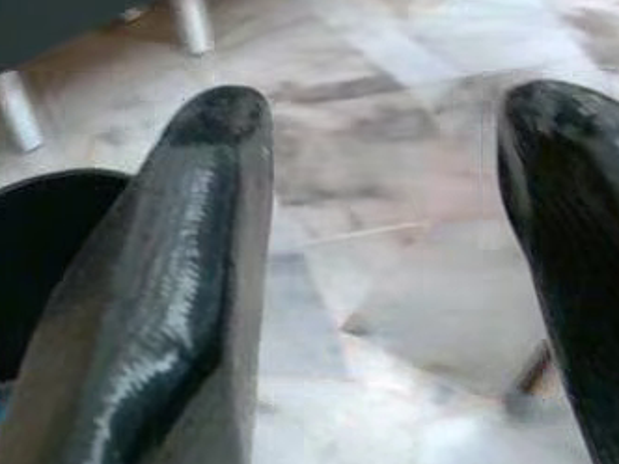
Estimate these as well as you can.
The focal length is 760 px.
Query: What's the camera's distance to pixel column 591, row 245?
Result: 7.1cm
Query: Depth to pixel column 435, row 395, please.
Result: 93.9cm
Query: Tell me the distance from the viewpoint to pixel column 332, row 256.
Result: 110.3cm
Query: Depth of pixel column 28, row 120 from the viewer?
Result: 131.1cm
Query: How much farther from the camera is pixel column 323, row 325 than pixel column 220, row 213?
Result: 95.9cm
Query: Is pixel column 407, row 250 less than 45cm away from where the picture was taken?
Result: no
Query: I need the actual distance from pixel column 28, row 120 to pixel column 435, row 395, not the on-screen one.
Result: 84.0cm
